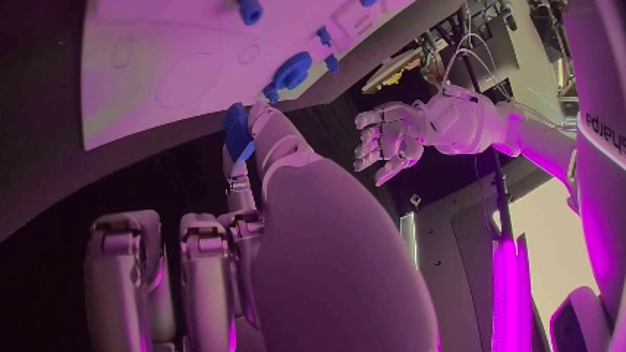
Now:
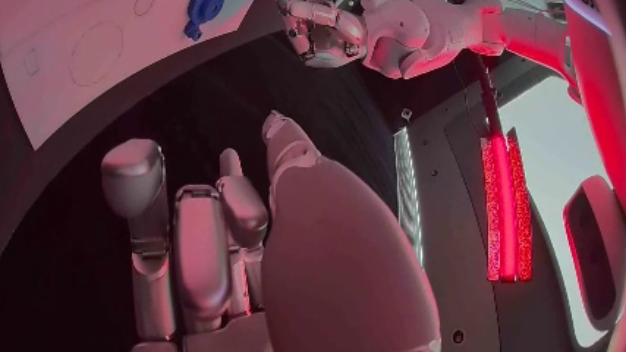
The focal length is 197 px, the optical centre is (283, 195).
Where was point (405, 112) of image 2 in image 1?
[414, 197]
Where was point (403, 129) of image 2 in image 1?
[411, 214]
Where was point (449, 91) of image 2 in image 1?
[459, 184]
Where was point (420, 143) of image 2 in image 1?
[425, 230]
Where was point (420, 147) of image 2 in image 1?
[425, 235]
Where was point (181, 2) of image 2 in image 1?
[274, 64]
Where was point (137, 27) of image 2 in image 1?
[232, 72]
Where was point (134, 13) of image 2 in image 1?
[237, 59]
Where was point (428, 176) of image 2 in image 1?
[431, 265]
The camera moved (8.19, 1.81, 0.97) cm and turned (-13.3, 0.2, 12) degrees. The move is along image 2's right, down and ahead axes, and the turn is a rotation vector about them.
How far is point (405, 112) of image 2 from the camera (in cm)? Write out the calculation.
Match in image 1: (414, 197)
Lens distortion: too large to triangulate
Depth ≈ 225.5 cm
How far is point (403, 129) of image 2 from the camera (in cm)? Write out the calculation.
Match in image 1: (411, 214)
Lens distortion: too large to triangulate
Depth ≈ 235.3 cm
